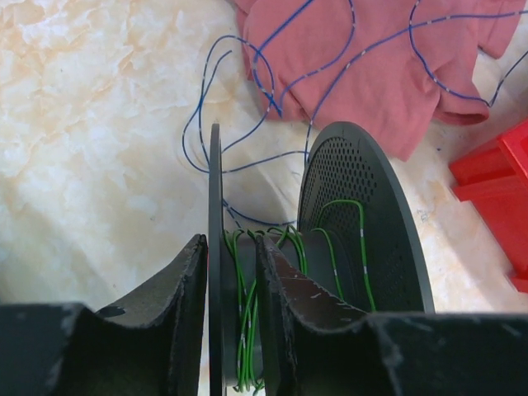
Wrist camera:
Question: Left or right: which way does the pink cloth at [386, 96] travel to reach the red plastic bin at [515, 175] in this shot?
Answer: Right.

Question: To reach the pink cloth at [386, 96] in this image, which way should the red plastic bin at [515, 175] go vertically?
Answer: Up.

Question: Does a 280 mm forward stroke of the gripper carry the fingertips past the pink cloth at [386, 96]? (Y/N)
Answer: Y.

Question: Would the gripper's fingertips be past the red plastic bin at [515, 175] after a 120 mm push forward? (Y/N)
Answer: Y.

